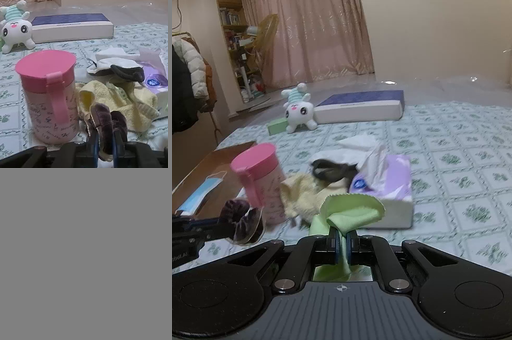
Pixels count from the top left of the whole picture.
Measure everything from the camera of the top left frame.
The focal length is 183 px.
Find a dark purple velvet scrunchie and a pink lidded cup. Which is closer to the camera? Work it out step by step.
Dark purple velvet scrunchie: pixel (105, 123), depth ≈ 13.7 cm
Pink lidded cup: pixel (49, 96), depth ≈ 23.4 cm
Compare the depths: 13.7 < 23.4
Closer: dark purple velvet scrunchie
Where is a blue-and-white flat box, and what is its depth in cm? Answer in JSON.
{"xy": [72, 28], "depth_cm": 67.9}
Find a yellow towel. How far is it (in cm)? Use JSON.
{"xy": [119, 99], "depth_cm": 32.7}
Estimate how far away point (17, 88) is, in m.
0.42
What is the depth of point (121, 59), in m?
0.39
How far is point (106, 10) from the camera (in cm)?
123.5
